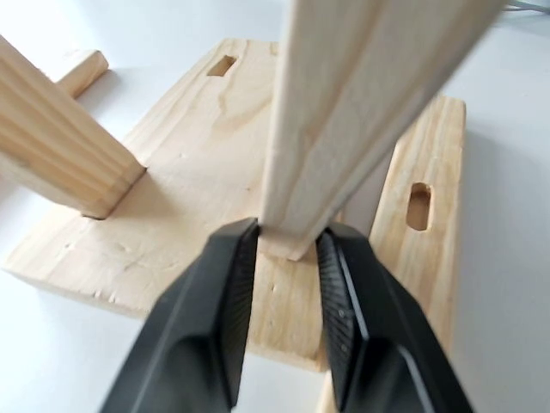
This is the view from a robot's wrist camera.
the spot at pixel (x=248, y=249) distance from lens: 7.7 cm.
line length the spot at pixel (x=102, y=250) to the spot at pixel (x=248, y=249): 8.6 cm.
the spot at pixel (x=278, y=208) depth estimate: 7.5 cm.
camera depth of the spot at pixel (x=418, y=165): 14.9 cm.
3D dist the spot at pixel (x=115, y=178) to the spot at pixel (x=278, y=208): 10.3 cm.
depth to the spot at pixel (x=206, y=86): 19.0 cm.
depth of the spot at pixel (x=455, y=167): 14.6 cm.
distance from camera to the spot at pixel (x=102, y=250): 12.1 cm.
